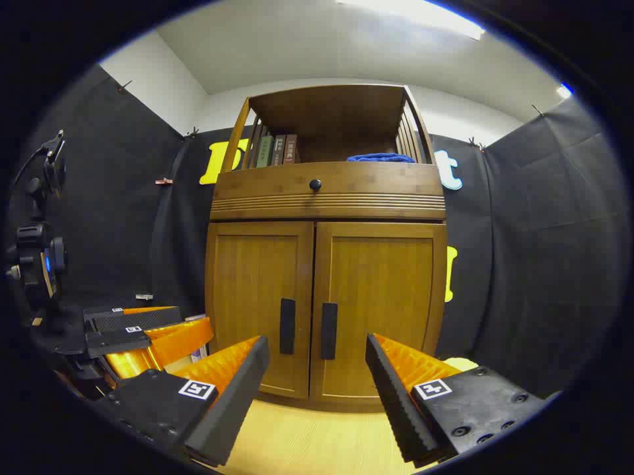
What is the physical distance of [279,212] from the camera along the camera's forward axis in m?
0.443

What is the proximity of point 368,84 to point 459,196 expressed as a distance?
806 millimetres

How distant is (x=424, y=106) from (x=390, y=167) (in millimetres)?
1425

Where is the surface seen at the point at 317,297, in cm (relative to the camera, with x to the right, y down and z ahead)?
(0.1, 13.5, 40.1)

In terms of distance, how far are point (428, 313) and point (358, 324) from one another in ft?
0.471

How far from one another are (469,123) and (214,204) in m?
1.839

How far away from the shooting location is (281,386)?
1.281ft

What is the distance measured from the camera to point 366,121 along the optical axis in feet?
2.421

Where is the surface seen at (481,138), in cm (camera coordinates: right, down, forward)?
(117.1, -81.4, 101.5)

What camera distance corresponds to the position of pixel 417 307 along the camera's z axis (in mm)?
361

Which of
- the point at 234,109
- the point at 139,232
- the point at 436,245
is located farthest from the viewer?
the point at 234,109

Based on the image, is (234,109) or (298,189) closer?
(298,189)

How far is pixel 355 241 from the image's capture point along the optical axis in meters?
0.407

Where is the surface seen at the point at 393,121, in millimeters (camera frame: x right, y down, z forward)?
(313, -543, 706)

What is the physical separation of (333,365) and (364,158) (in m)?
0.580

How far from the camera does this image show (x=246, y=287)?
0.432 m

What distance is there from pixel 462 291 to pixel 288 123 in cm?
123.4

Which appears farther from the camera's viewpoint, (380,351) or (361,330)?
(361,330)

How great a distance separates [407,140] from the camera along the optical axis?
2.136 ft

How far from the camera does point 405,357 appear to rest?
0.099 metres

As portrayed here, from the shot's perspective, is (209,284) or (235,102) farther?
(235,102)

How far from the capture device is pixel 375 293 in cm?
38.3

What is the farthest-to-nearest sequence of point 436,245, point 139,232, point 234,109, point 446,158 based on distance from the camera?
point 234,109
point 446,158
point 139,232
point 436,245
